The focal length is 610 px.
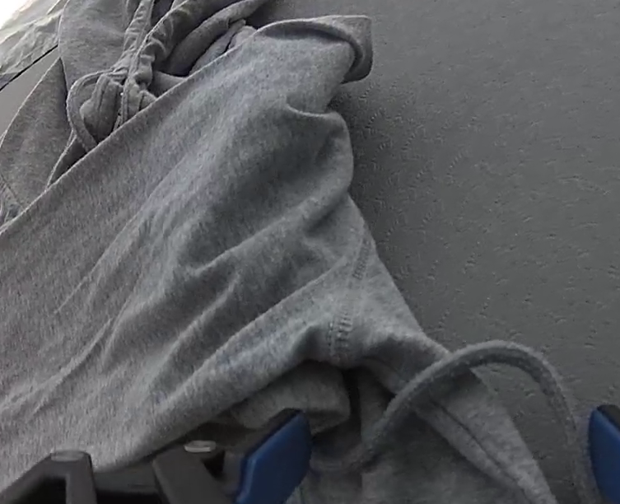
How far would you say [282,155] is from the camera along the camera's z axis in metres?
0.194

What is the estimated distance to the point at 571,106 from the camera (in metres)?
0.202

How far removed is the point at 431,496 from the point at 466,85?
0.533 feet

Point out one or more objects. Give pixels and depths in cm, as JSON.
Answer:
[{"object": "rumpled grey garment", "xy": [151, 222], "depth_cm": 21.4}]

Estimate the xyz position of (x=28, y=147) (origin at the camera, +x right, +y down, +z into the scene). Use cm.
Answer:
(-17.0, -6.0, 33.3)

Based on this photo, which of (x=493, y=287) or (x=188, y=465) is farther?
(x=493, y=287)

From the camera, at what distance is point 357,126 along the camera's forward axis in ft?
0.826

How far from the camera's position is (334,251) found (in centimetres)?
18.5

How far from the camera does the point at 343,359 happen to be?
0.485ft

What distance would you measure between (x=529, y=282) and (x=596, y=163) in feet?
0.159

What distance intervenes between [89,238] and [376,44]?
155 millimetres

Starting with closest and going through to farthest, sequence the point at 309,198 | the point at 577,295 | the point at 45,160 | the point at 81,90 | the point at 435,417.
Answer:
the point at 435,417
the point at 577,295
the point at 309,198
the point at 81,90
the point at 45,160

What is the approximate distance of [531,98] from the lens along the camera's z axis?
0.213 metres

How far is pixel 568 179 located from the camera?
18.9 cm

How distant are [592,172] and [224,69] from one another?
0.140 meters

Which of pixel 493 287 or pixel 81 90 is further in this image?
pixel 81 90

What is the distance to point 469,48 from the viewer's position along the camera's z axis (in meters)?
0.243

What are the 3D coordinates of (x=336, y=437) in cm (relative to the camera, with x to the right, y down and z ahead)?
(0.6, 5.0, 16.0)
